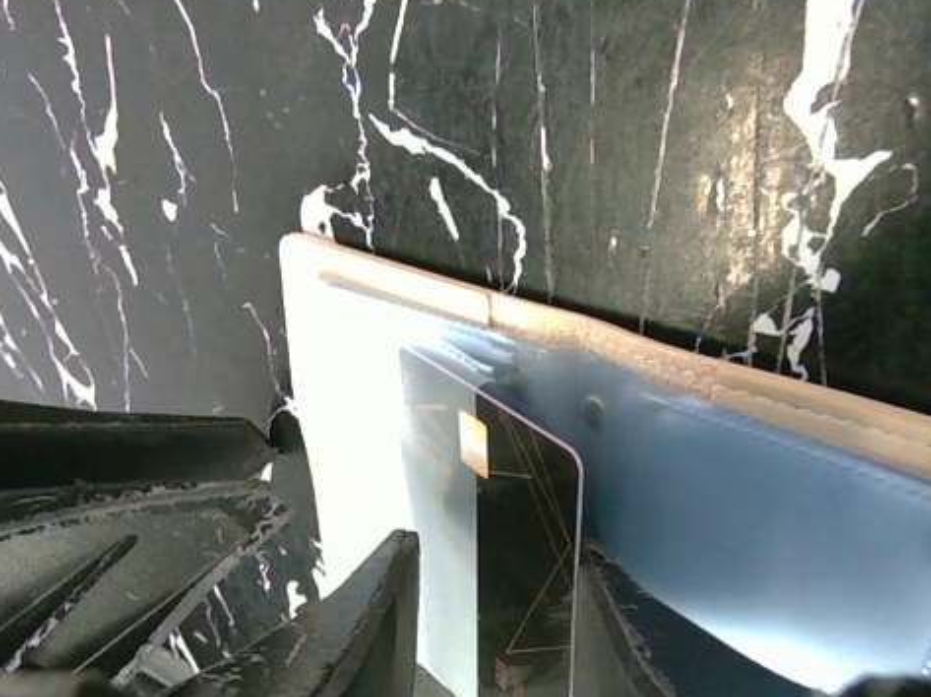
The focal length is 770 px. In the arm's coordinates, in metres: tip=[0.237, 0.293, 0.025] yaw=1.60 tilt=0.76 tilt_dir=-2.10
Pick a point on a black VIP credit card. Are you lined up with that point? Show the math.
Black VIP credit card: pixel (520, 475)
Spot straight below the gripper: (509, 545)
Gap right in the image: about 0.002 m
Gap up in the image: about 0.017 m
Image right, in the arm's axes = (cos(yaw), sin(yaw)) = (cos(1.60), sin(1.60)) = (-0.029, 1.000)
Image up, in the arm's axes = (-sin(yaw), cos(yaw)) = (-1.000, -0.029)
Move = gap right * image right + gap up * image up = 0.002 * (-0.029, 1.000) + 0.017 * (-1.000, -0.029) = (-0.017, 0.002) m
New position = tip + move = (0.237, 0.293) + (-0.017, 0.002) = (0.220, 0.295) m
Length of the move = sqrt((-0.017)^2 + 0.002^2) = 0.017 m
Lined up (within 0.02 m)? 0.017 < 0.02, so yes
